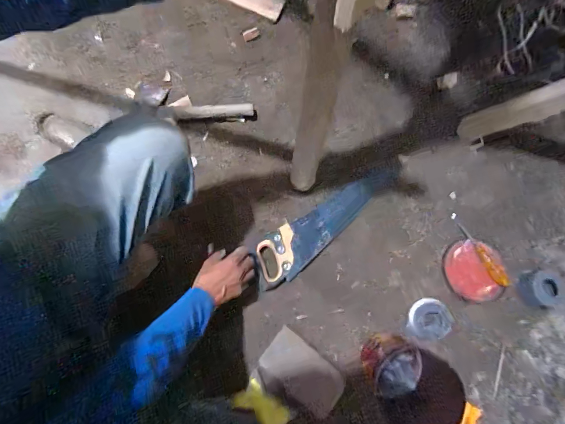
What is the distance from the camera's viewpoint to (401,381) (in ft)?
2.06

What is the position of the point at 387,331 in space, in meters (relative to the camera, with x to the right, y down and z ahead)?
(0.242, 0.274, 0.665)

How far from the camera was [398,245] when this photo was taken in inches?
28.71

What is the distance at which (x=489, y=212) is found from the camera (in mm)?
732

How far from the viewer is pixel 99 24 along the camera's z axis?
0.73 meters

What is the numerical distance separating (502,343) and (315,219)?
536 mm

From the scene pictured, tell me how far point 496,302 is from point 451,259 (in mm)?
155

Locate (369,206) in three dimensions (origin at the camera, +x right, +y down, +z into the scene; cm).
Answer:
(22.7, -1.5, 74.9)

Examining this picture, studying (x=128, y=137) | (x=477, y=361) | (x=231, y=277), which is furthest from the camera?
(x=477, y=361)

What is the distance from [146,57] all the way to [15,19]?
57.0 cm

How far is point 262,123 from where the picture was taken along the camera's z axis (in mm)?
763

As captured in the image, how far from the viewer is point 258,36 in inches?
31.23

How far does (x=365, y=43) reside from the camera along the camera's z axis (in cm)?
81.9

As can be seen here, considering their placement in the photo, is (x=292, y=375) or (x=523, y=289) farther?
(x=523, y=289)

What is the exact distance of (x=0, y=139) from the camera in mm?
705

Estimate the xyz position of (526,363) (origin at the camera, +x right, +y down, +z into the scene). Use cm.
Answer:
(56.1, 34.9, 66.4)

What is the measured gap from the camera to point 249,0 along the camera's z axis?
0.78 metres

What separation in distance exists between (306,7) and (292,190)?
1.701 feet

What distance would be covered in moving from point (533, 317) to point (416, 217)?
13.88 inches

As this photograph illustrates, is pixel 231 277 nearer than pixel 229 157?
Yes

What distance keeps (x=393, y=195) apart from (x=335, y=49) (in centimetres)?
43.9

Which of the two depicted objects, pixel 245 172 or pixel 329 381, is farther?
pixel 245 172

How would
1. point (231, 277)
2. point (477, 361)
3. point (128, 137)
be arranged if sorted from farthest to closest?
point (477, 361), point (231, 277), point (128, 137)
